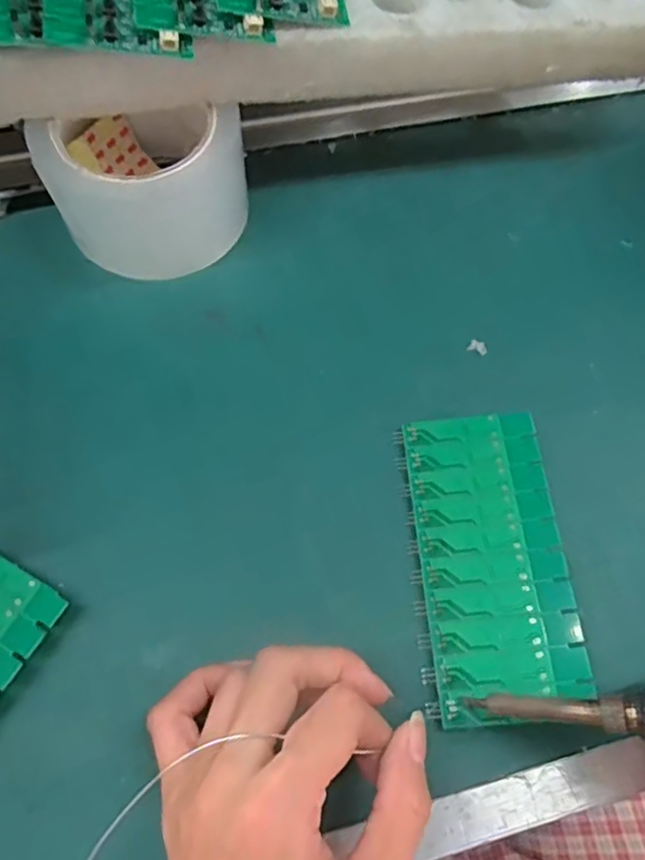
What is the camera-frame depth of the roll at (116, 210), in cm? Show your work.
Edge pixels: (32, 164), (245, 164)
Physical span across the line of sight ≈ 11.4 cm
Span in pixels = 245 - 32 = 213 px
Focal length ≈ 620 px
Distance = focal length · physical span / span in pixels = 620 · 11.4 / 213 = 33.2 cm
